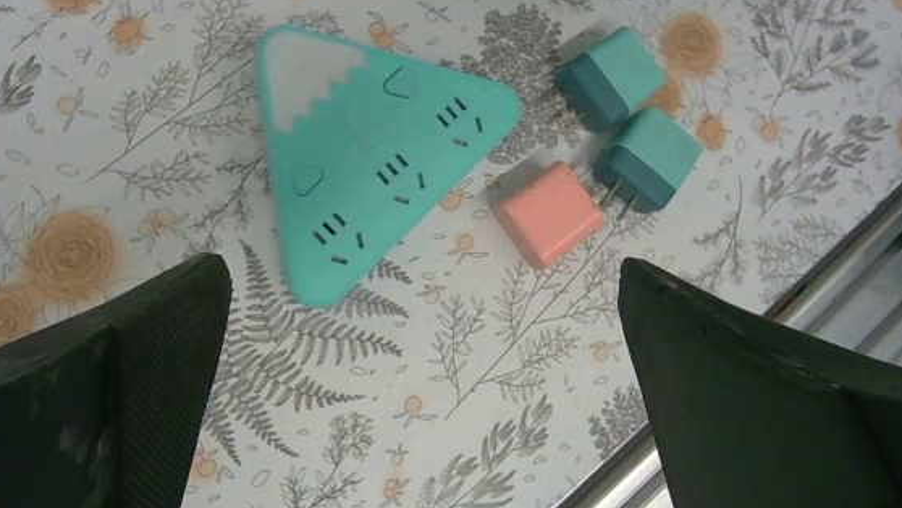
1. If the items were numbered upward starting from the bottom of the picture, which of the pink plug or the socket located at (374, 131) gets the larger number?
the socket
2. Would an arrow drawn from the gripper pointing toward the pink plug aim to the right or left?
right
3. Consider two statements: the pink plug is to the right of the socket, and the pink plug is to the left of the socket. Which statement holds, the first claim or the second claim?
the first claim
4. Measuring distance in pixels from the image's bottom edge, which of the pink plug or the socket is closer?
the pink plug
